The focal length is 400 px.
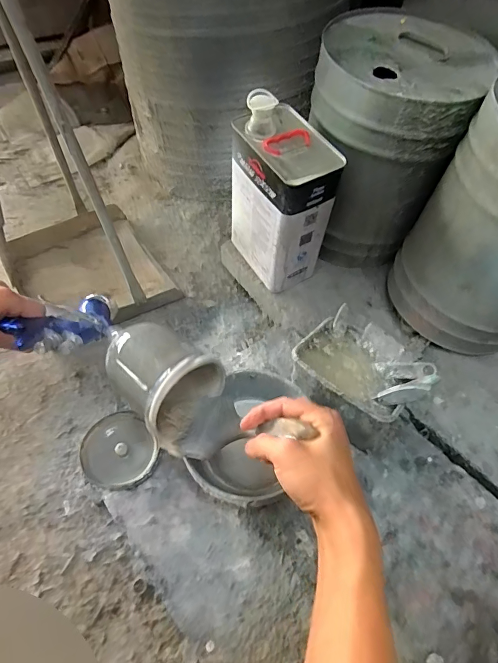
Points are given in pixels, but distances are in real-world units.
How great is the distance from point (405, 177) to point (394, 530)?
50.0 centimetres

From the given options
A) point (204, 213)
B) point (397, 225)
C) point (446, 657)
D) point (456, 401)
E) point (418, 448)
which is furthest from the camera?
point (204, 213)

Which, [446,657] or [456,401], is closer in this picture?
[446,657]

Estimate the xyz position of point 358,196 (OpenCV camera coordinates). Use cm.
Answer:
(17.8, -21.9, 63.4)

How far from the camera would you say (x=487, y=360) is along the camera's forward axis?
25.96 inches

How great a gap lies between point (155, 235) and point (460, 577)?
0.817 m

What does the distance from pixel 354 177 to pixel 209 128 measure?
1.136ft

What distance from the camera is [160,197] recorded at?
3.088 ft

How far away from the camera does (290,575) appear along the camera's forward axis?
46.4 cm

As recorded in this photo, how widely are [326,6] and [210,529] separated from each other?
33.70 inches

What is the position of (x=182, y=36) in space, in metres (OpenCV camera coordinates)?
(-0.113, -0.506, 0.674)

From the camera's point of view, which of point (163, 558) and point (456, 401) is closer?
point (163, 558)

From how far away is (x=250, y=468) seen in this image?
53.3cm

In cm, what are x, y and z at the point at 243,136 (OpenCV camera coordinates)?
(-0.7, -28.2, 56.8)

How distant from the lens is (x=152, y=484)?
53.2 centimetres

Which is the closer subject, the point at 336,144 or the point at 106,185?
the point at 336,144

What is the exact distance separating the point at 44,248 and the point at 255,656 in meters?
0.811

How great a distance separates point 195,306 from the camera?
2.646ft

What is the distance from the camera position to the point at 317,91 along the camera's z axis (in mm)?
581

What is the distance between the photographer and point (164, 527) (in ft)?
1.647

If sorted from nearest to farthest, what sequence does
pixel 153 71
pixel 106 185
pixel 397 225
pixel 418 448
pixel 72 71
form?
pixel 418 448
pixel 397 225
pixel 153 71
pixel 106 185
pixel 72 71

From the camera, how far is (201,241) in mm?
886

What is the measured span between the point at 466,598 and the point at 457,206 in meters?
0.482
